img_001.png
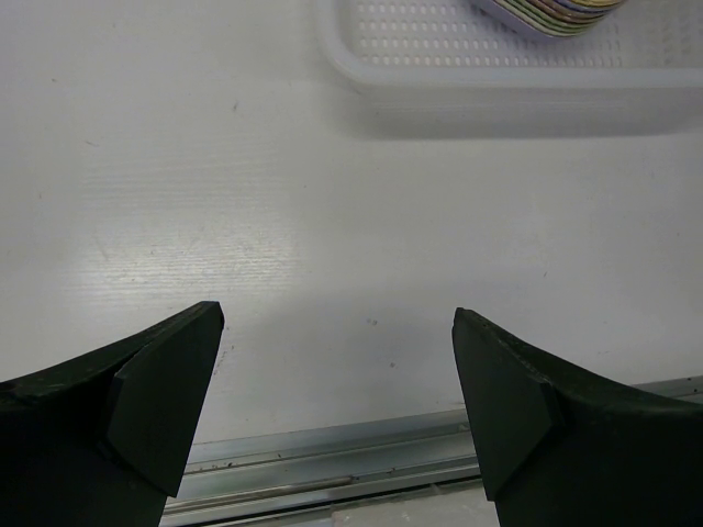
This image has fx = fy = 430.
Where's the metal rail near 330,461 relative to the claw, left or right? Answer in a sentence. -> Relative to the end effector, the metal rail near 330,461 falls on the left.
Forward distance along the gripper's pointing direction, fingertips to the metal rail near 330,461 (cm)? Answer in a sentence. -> The gripper's remaining advance to be level with the metal rail near 330,461 is 1.9 cm.
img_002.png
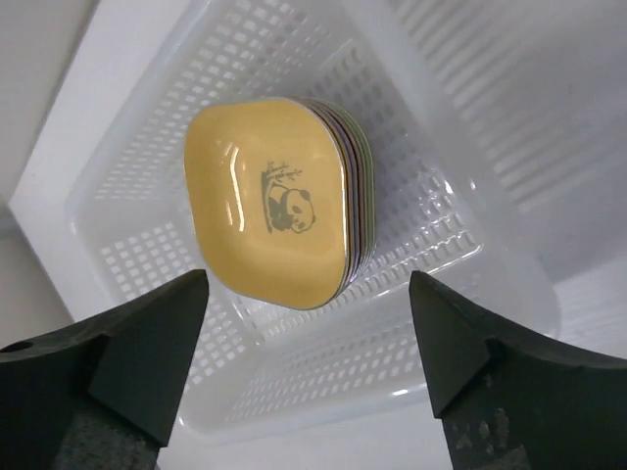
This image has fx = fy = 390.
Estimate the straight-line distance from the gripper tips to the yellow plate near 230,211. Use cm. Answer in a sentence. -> The distance separating the yellow plate near 230,211 from the fingertips is 18.3 cm.
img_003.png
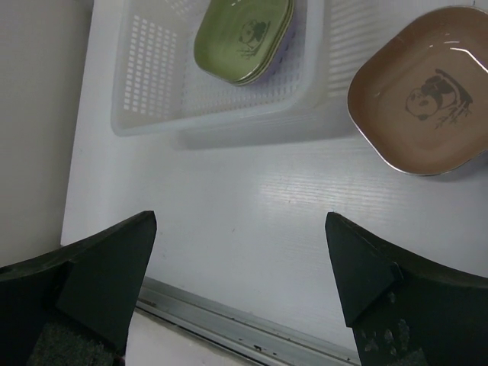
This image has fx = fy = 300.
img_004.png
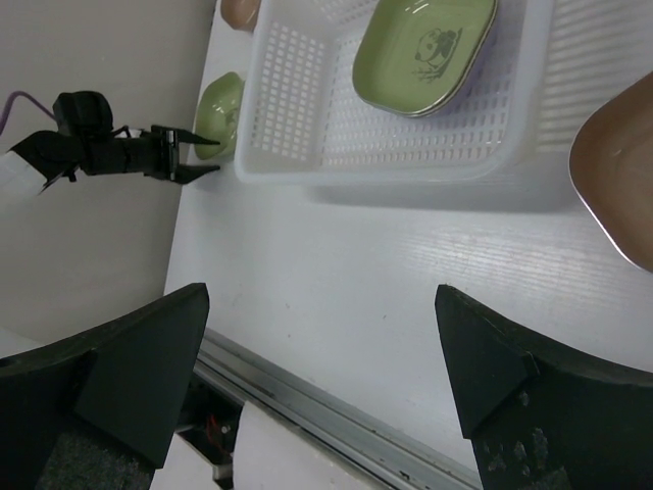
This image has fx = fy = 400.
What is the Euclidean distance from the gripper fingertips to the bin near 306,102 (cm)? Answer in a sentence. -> The bin near 306,102 sits 44.0 cm from the gripper's fingertips.
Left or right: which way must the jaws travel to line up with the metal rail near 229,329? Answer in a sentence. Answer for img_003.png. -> With respect to the fingers, the metal rail near 229,329 is located on the left.
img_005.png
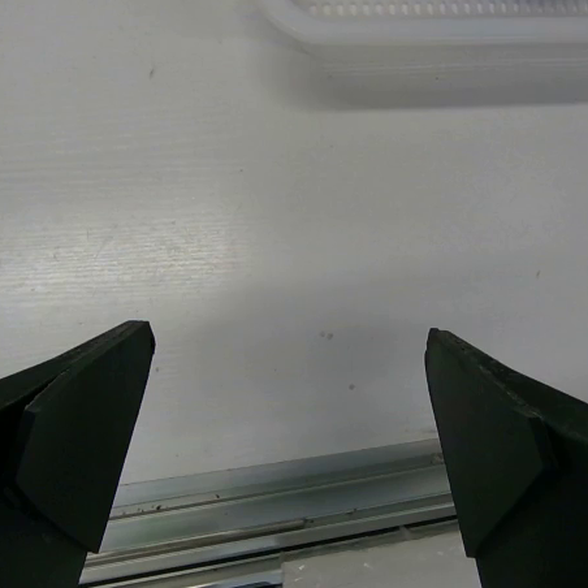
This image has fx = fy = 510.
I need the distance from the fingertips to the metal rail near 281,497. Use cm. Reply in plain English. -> Straight-line range from the fingertips to the metal rail near 281,497: 24.0 cm.
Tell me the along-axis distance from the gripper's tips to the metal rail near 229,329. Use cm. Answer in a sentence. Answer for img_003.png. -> The axial distance from the jaws to the metal rail near 229,329 is 3.1 cm.
